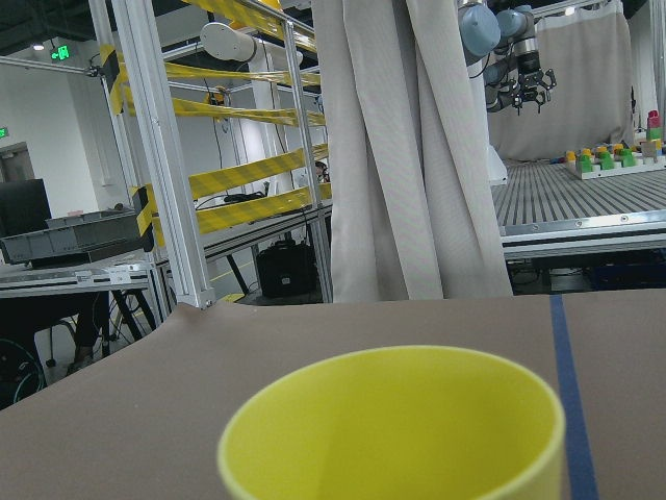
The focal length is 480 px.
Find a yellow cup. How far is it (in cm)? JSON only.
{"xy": [419, 422], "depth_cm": 15.4}
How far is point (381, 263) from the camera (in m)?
1.085
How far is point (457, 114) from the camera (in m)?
0.944
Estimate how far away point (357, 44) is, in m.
0.980
